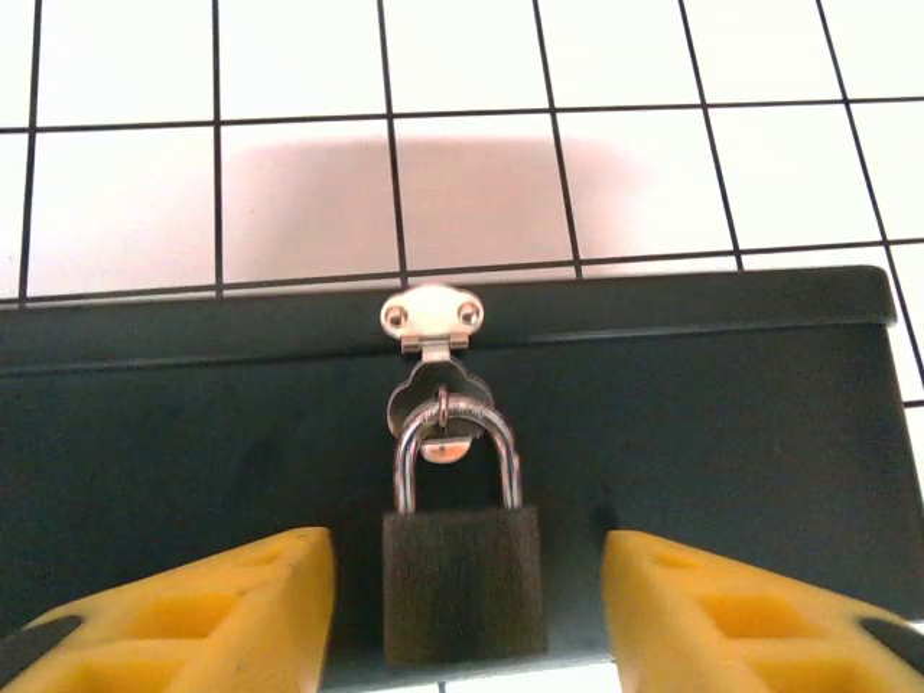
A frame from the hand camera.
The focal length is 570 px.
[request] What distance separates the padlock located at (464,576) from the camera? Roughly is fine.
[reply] About 9 cm.
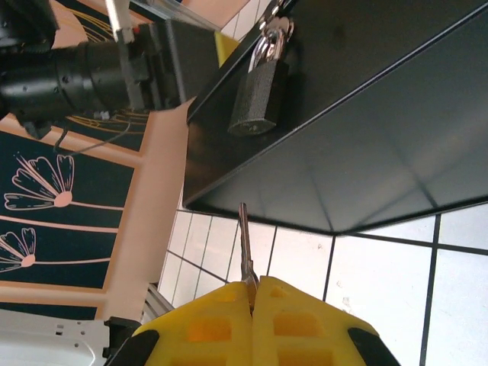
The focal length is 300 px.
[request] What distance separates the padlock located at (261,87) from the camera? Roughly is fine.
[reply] About 14 cm.
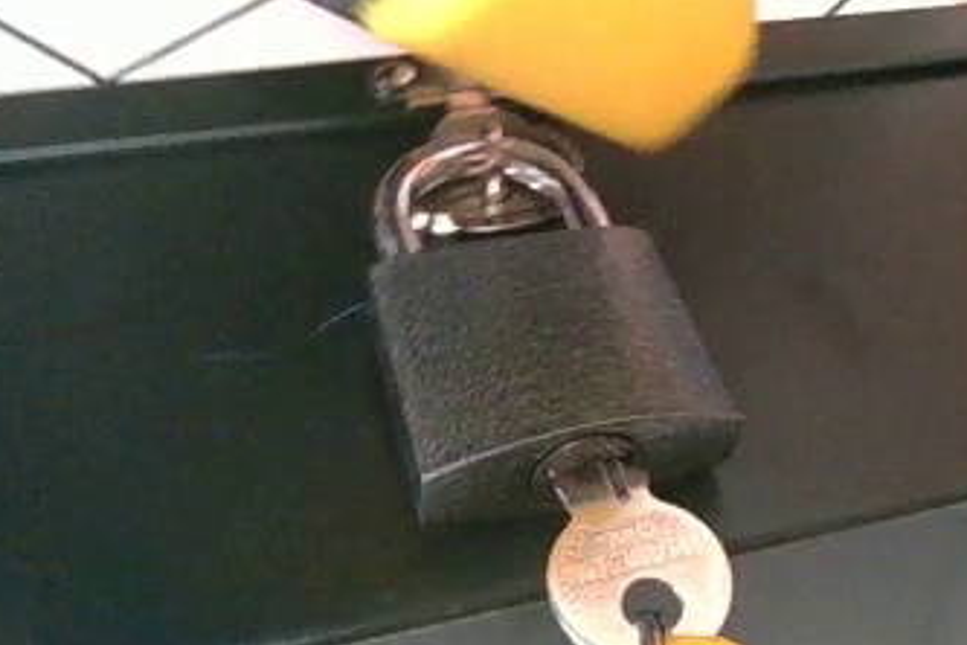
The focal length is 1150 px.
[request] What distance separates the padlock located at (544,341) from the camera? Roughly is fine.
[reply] About 12 cm.
